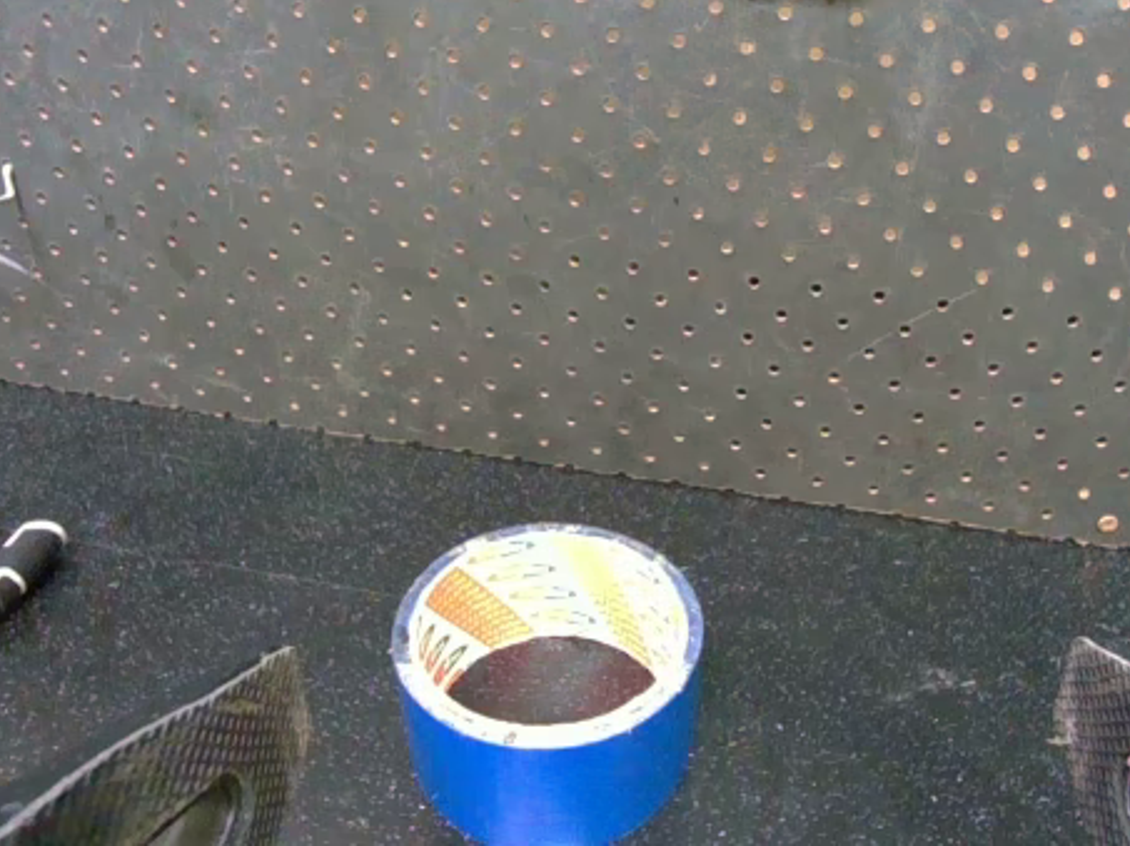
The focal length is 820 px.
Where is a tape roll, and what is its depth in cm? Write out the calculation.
Position in the image: (569, 782)
Endpoints: (400, 683), (697, 683)
Size in the image = 697 - 400 = 297 px
Physical size ≈ 8.1 cm
Distance = focal length × physical size / size in the image = 820 × 8.1 / 297 = 22.4 cm
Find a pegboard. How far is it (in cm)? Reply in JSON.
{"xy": [984, 245], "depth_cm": 31.9}
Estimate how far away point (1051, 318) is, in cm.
32.7
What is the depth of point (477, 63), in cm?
32.2
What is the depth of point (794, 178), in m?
0.320
